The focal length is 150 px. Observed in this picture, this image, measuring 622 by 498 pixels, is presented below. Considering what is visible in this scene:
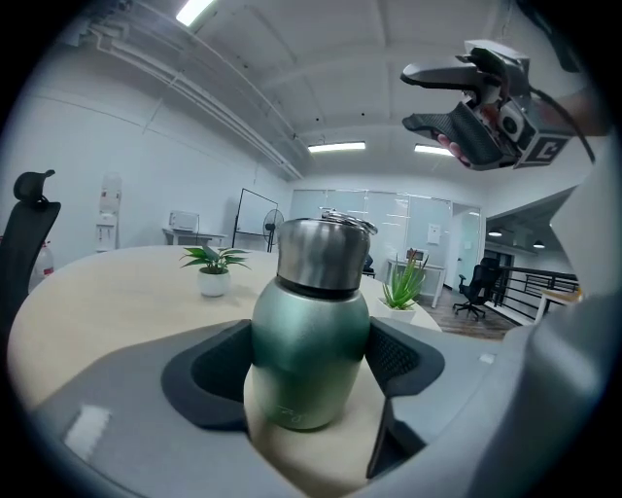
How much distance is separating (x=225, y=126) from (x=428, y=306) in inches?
201.15

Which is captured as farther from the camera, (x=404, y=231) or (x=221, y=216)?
(x=404, y=231)

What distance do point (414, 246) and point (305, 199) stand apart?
3.125 metres

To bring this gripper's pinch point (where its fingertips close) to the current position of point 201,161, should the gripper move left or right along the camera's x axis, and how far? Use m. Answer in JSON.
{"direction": "left", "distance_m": 1.858}

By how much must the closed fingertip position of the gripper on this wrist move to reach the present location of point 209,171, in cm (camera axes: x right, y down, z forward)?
(-179.3, -140.4, 200.9)

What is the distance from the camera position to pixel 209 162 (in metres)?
2.072

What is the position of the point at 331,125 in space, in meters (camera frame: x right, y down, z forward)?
(0.476, -2.729, 2.703)

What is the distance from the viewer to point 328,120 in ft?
8.958

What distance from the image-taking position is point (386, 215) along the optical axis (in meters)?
3.280

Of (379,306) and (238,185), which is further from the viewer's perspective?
(238,185)

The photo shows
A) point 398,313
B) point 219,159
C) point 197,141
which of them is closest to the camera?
point 398,313

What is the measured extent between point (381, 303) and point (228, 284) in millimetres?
285

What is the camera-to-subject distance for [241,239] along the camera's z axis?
302.5 cm

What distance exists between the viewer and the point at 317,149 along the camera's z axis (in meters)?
2.752

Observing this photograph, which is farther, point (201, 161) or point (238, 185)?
point (238, 185)

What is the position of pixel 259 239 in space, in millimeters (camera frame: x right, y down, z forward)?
(-1270, -207, 3566)

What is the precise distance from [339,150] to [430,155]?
2.475 m

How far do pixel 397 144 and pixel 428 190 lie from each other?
1353 millimetres

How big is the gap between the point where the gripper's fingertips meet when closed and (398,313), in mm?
191

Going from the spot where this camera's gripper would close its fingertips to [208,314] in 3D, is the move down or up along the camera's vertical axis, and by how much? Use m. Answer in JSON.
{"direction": "down", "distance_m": 0.040}

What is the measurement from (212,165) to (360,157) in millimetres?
3556

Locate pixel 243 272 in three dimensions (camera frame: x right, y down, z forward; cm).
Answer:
(-19.5, 7.2, 40.2)

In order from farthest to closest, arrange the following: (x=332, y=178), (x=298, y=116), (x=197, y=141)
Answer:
(x=332, y=178), (x=298, y=116), (x=197, y=141)

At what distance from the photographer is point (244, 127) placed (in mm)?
2019

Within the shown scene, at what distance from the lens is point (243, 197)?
2.648m

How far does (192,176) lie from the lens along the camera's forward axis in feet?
6.152

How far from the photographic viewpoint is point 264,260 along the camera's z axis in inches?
25.74
